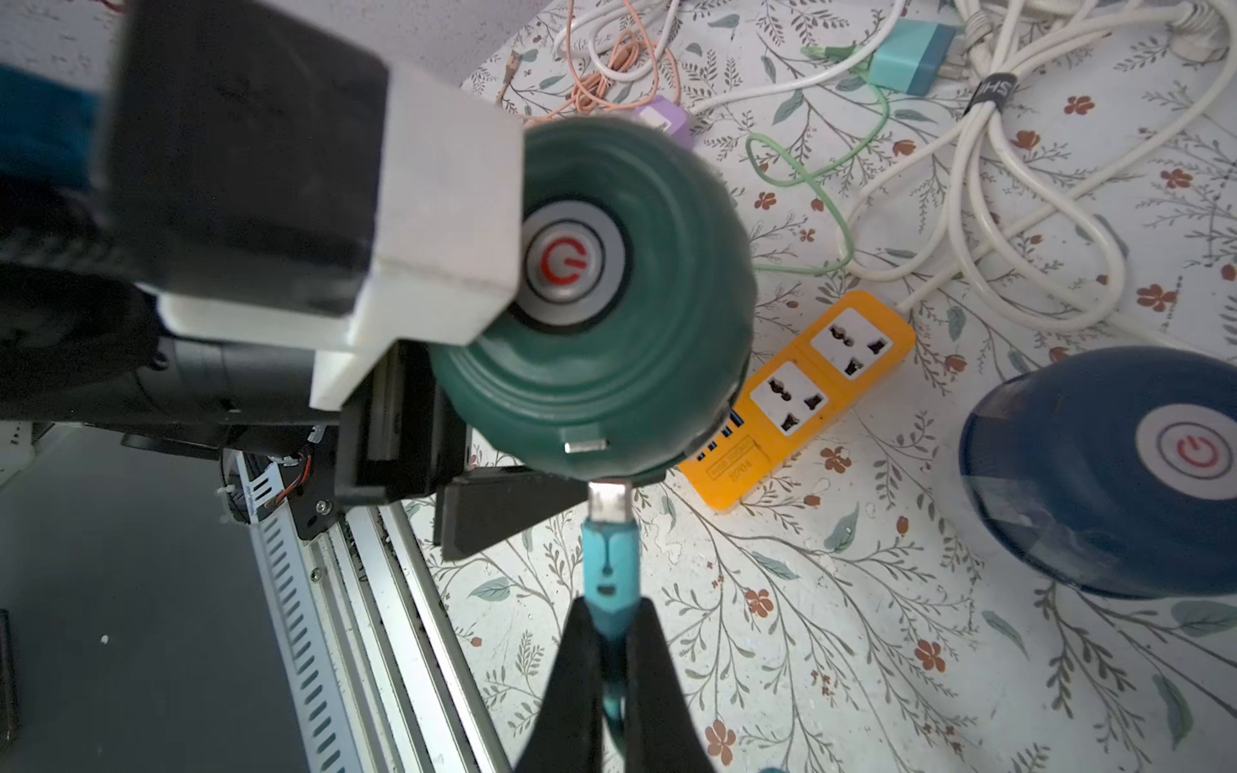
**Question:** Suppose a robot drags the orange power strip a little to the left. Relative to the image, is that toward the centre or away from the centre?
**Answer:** Toward the centre

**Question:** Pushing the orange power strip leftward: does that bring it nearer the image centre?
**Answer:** Yes

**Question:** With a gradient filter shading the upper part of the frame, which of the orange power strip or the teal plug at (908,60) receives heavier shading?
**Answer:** The teal plug

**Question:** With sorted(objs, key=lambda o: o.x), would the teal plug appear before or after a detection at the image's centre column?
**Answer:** After

